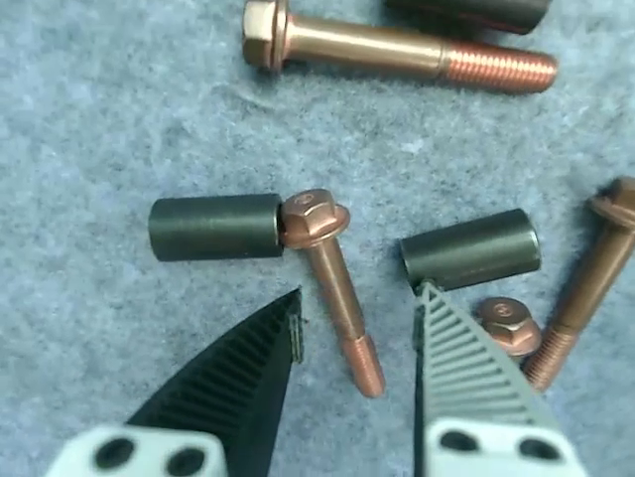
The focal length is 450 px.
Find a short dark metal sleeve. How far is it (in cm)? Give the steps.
Pixel: (494, 247)
Opposite edges: (406, 269), (536, 237)
Apparent span = √((536 - 406)² + (269 - 237)²) = 134 px
True span ≈ 3.5 cm
Depth = focal length · true span / apparent span = 450 · 3.5 / 134 = 11.8 cm
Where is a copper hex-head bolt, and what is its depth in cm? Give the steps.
Pixel: (276, 35)
Opposite edges: (243, 32), (555, 60)
Apparent span = √((555 - 243)² + (60 - 32)²) = 313 px
True span ≈ 7.5 cm
Depth = focal length · true span / apparent span = 450 · 7.5 / 313 = 10.8 cm
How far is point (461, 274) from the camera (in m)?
0.122
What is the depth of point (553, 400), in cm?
15.7
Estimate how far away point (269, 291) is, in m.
0.140
